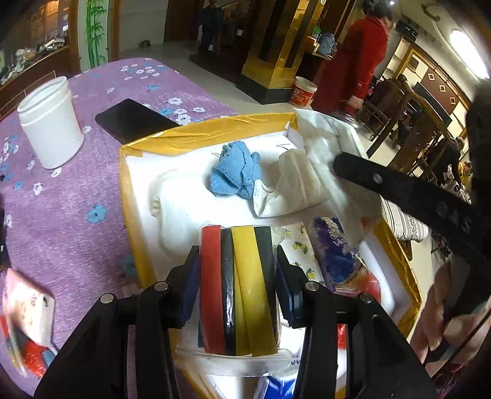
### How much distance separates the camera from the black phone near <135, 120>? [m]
0.239

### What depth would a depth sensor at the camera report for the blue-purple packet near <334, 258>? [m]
0.144

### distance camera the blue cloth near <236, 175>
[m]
0.172

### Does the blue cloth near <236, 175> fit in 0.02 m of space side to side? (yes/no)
no

